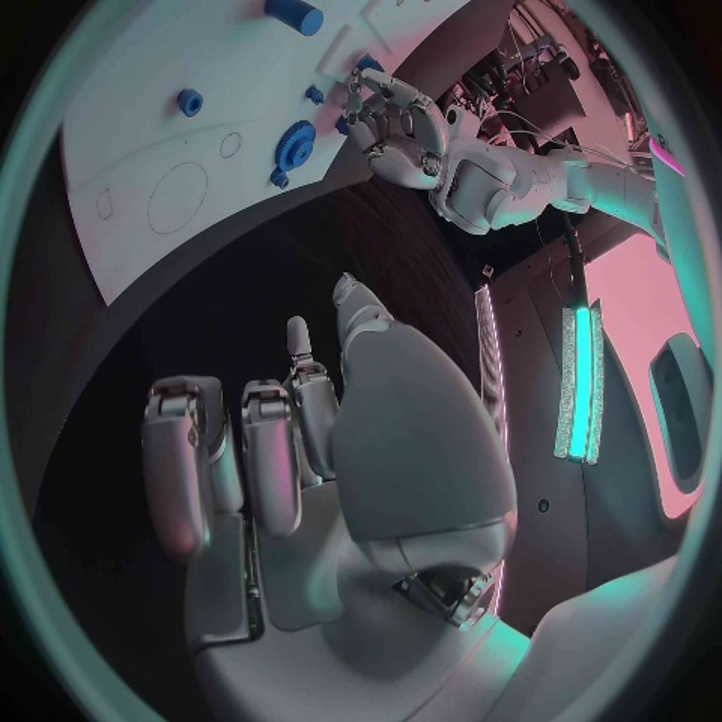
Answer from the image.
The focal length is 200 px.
### The point at (x=247, y=185) is how far from the camera?
[1] 19 cm
[2] 5 cm
[3] 10 cm
[1]

### the point at (x=227, y=169) or the point at (x=494, y=248) nearer to camera
[1] the point at (x=494, y=248)
[2] the point at (x=227, y=169)
[2]

### distance camera the point at (x=479, y=244)
[1] 69 cm
[2] 155 cm
[3] 103 cm
[4] 232 cm
[4]

### How far do you reckon the point at (x=524, y=417) is from the point at (x=247, y=185)?
[1] 344 cm
[2] 175 cm
[2]

### Depth estimate for the point at (x=524, y=331), please.
[1] 157 cm
[2] 257 cm
[3] 422 cm
[4] 95 cm
[1]

### which is deeper the point at (x=524, y=417) or the point at (x=500, y=307)
[1] the point at (x=500, y=307)
[2] the point at (x=524, y=417)
[1]

